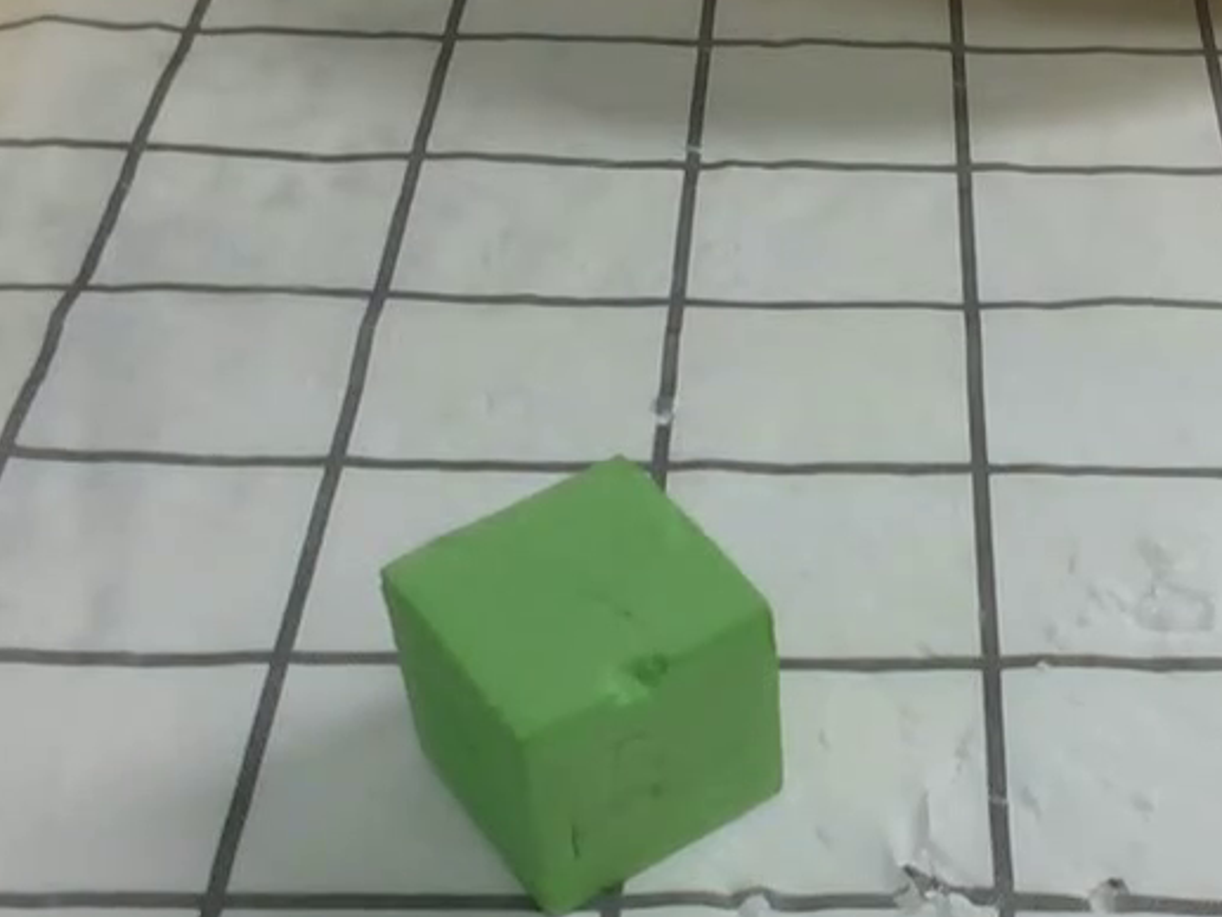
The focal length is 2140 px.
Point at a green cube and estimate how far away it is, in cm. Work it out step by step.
Pixel: (582, 620)
Opposite edges: (503, 512), (687, 842)
Apparent span = sqrt((687 - 503)^2 + (842 - 512)^2) = 378 px
Real span ≈ 4.6 cm
Distance from the camera = focal length * real span / apparent span = 2140 * 4.6 / 378 = 26.0 cm
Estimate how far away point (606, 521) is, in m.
0.259
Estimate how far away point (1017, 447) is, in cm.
32.5
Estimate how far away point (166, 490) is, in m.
0.315
